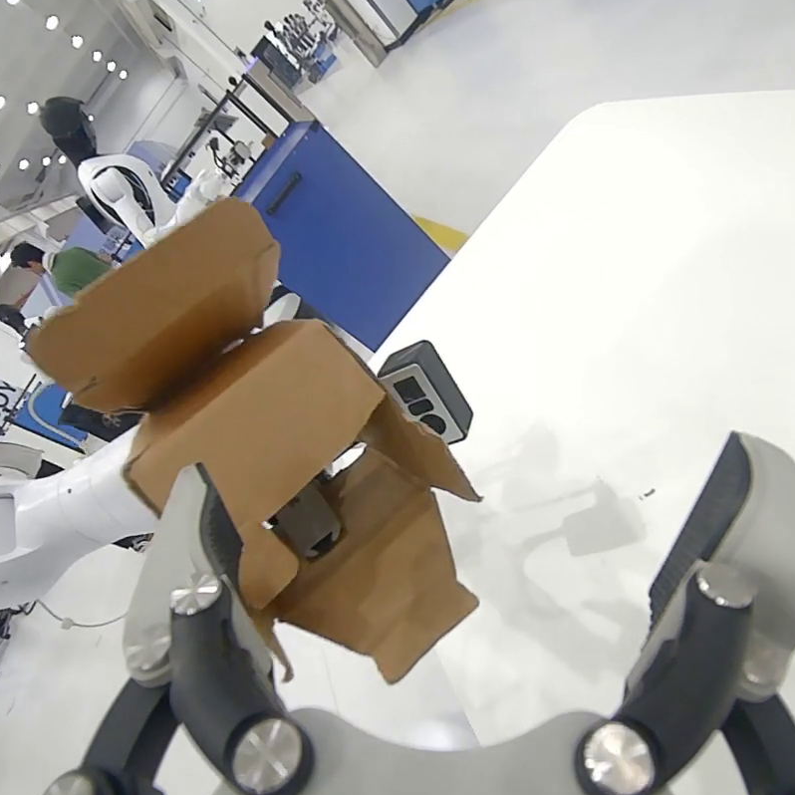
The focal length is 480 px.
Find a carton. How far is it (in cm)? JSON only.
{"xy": [160, 338], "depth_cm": 14.7}
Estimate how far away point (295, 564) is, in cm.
18.2
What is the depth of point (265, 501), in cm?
15.9
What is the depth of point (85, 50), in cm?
476.0
